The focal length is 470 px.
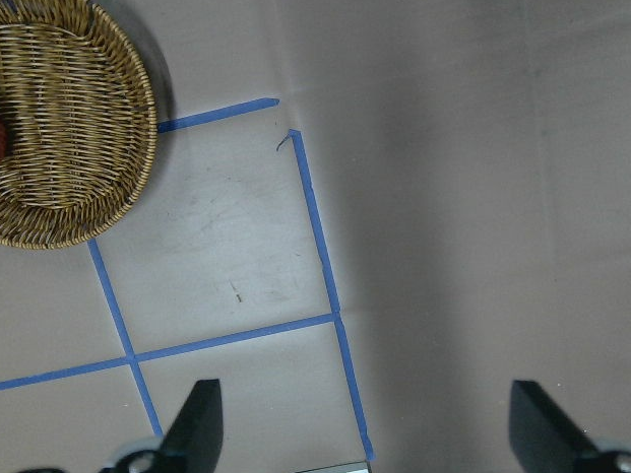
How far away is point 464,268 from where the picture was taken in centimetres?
49.9

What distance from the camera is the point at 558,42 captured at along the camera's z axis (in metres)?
0.451

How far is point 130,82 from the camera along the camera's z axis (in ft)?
1.448

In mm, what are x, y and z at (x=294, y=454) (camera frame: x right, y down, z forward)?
(-25, 255, 549)

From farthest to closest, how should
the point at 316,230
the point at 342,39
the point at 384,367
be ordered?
the point at 384,367
the point at 316,230
the point at 342,39

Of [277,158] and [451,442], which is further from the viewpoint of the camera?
[451,442]

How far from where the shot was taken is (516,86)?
459 millimetres

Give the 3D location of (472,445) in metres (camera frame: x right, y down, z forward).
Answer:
(0.183, 0.243, 0.546)

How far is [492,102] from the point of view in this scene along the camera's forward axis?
1.516 ft

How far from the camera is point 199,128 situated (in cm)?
46.8

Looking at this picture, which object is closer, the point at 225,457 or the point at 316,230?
the point at 316,230

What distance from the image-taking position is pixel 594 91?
1.512 ft

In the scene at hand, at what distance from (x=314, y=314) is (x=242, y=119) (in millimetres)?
217

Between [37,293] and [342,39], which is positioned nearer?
[342,39]

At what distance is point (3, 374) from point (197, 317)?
0.232m

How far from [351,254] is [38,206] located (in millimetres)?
322

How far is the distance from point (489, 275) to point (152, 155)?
0.361 m

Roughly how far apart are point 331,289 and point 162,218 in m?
0.192

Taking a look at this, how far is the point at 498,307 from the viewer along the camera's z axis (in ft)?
1.670

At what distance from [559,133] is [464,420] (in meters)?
0.330

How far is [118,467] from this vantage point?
102 mm

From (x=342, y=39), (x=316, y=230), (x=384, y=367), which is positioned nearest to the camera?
(x=342, y=39)

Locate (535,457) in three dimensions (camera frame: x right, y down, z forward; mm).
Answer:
(59, 59, 125)
